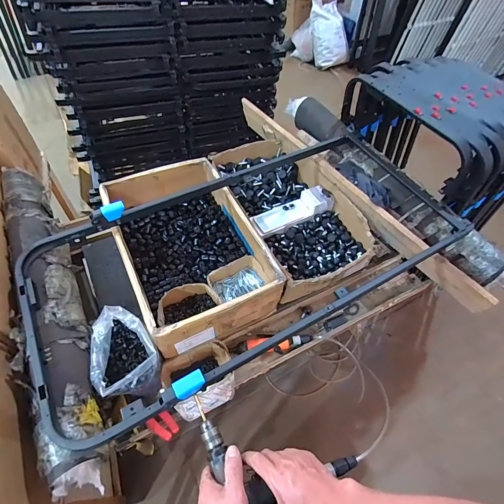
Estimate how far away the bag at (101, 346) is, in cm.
72.6
